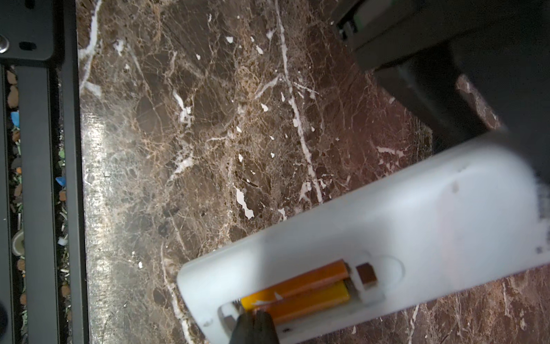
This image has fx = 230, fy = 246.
From the lens, the remote at 370,230 is about 3.1 in away.
Measured from the camera, the surface at 422,218 is 3.1 in away.
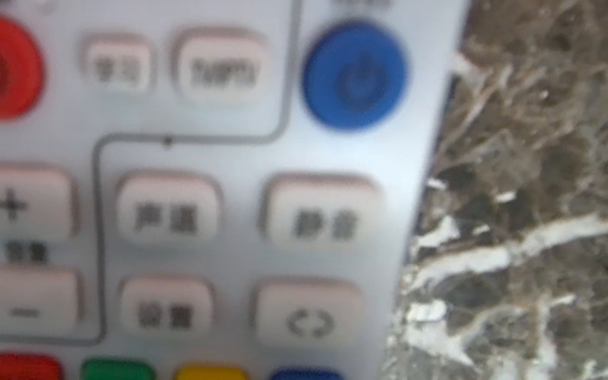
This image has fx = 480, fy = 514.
From the lens, the surface at 567,241 is about 4.9 in away.
Measured from the camera, the surface at 468,36 is 4.1 in away.
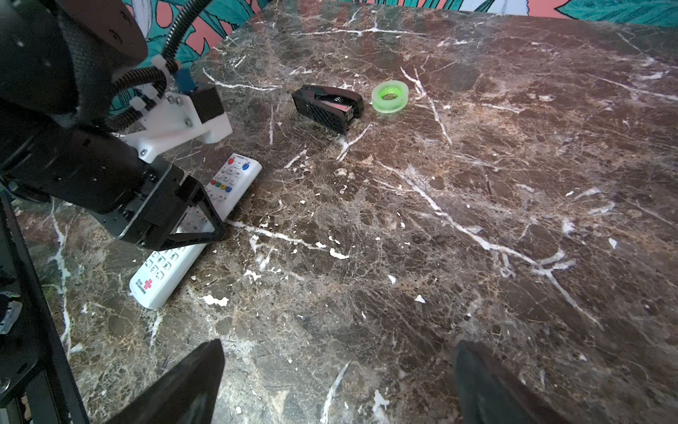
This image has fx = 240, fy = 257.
From the lens, the green tape roll at 389,95 is about 13.3 in away.
Measured from the camera, the marble table at 476,220 is 9.1 in away.
